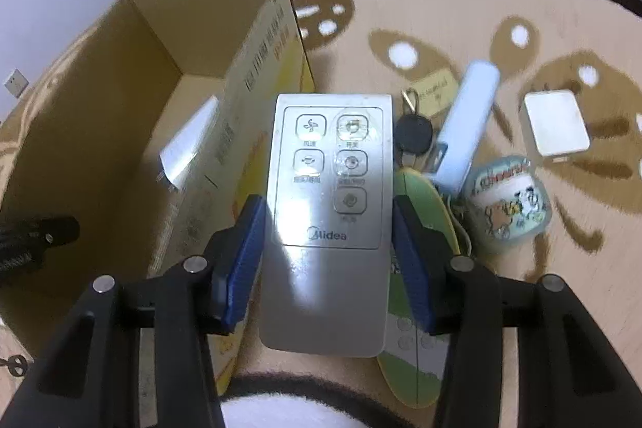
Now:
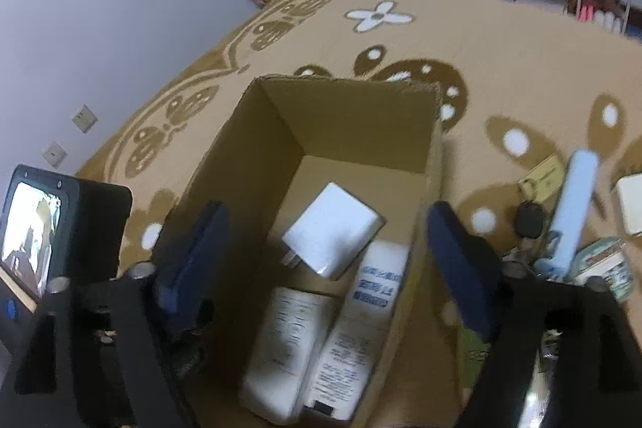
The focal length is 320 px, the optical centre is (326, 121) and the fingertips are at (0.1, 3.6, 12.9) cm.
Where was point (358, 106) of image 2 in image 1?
[215, 7]
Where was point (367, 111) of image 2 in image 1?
[220, 14]
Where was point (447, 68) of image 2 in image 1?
out of view
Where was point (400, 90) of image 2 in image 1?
out of view
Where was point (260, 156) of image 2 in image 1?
[130, 71]
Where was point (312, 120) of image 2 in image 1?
[181, 30]
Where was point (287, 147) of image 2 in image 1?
[162, 66]
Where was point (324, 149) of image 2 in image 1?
[201, 66]
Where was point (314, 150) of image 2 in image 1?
[191, 68]
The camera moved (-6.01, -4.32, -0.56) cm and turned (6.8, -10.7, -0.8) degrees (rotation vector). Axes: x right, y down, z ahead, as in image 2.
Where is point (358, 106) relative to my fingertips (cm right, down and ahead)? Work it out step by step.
In image 1: (215, 7)
Lens distortion: too large to triangulate
Estimated depth ≈ 22.6 cm
Right of the camera = (x − centre x) × depth ÷ focal length = (358 − 326) × 22.6 ÷ 320 = 2.3 cm
Down from the camera = (y − centre y) × depth ÷ focal length = (106 − 121) × 22.6 ÷ 320 = -1.1 cm
From the fingertips = (right, down, depth) − fingertips = (2.3, -1.1, 22.6) − (0.1, 3.6, 12.9) = (2.2, -4.7, 9.7) cm
If I closed now, would that point be between the fingertips? no
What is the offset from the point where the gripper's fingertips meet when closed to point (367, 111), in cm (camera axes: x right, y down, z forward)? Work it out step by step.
In image 1: (220, 14)
Lens distortion: too large to triangulate
Estimated depth ≈ 22.8 cm
Right of the camera = (x − centre x) × depth ÷ focal length = (367 − 326) × 22.8 ÷ 320 = 2.9 cm
Down from the camera = (y − centre y) × depth ÷ focal length = (111 − 121) × 22.8 ÷ 320 = -0.7 cm
From the fingertips = (right, down, depth) − fingertips = (2.9, -0.7, 22.8) − (0.1, 3.6, 12.9) = (2.8, -4.3, 9.9) cm
If I closed now, would that point be between the fingertips? no
